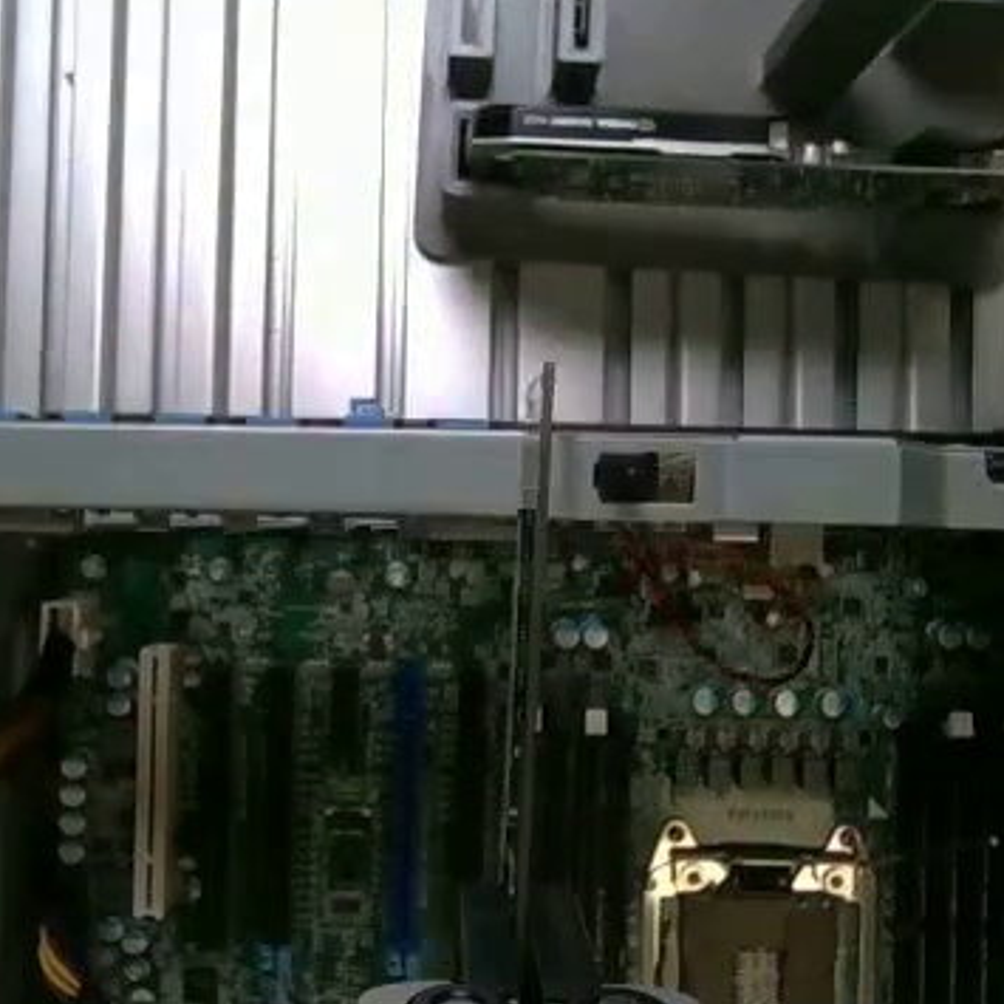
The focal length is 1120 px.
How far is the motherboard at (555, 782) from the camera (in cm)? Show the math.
Physical span ≈ 27.3 cm
Edge pixels: (58, 791), (892, 776)
Apparent span = √((892 - 58)² + (791 - 776)²) = 834 px
Depth = focal length · physical span / apparent span = 1120 · 27.3 / 834 = 36.7 cm
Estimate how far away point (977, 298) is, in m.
0.390
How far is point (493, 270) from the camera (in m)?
0.391
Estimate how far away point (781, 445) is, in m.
0.217
